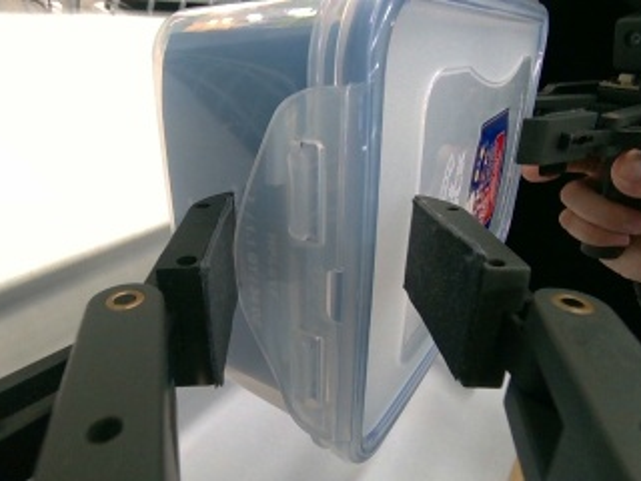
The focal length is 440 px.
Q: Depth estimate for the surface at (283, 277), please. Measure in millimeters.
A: Somewhere near 142 millimeters.
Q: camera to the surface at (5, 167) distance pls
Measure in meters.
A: Its depth is about 0.372 meters.
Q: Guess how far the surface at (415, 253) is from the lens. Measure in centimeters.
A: 12.2 centimeters from the camera.
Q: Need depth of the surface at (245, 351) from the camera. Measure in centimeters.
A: Somewhere near 16.8 centimeters.
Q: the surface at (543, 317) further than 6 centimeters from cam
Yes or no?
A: yes
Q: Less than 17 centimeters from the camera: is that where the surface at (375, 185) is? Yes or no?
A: yes
